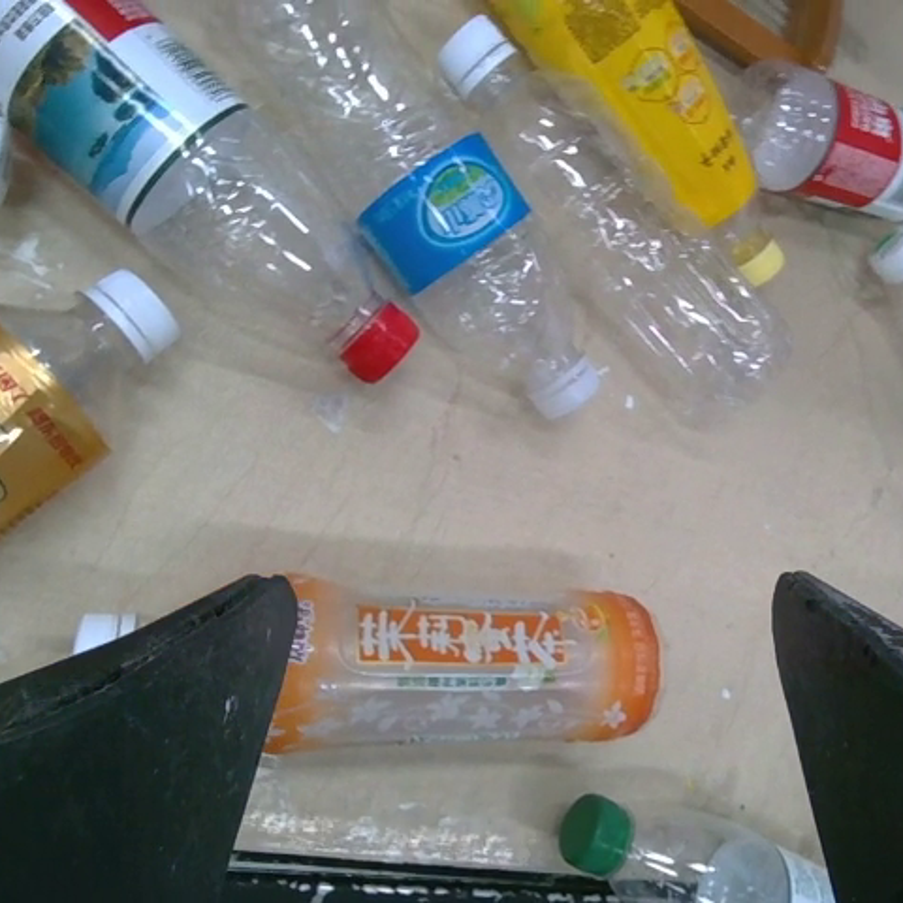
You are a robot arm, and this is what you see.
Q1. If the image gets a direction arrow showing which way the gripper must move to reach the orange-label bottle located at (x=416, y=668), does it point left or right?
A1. left

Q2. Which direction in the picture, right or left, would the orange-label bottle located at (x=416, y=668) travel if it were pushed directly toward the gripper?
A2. right

